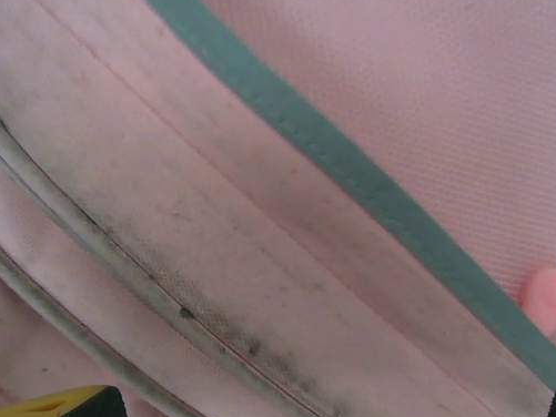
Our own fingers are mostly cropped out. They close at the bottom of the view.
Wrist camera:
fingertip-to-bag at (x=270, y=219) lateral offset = 1.7 centimetres left.
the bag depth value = 11.4 centimetres.
